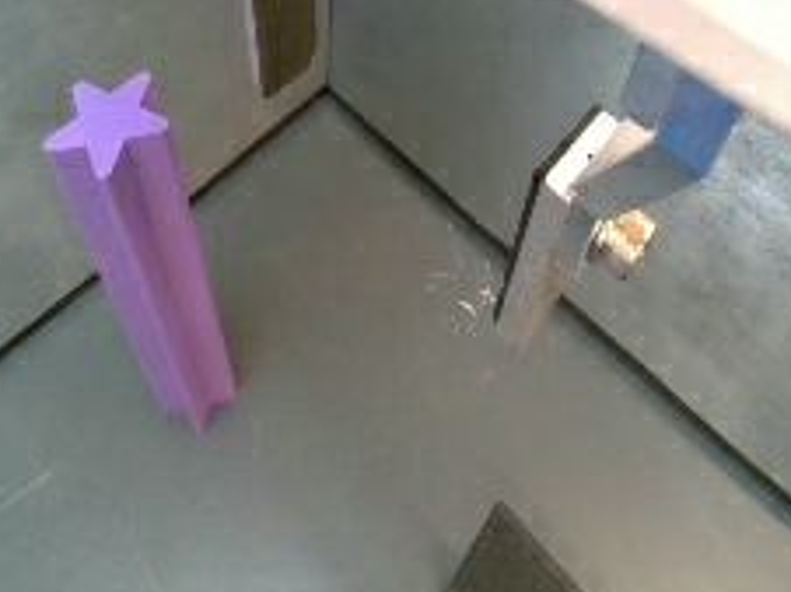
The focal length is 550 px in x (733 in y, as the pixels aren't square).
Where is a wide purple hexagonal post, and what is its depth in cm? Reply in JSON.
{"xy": [117, 166], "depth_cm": 18.9}
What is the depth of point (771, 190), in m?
0.280
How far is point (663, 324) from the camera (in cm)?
30.6
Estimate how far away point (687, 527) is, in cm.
28.0
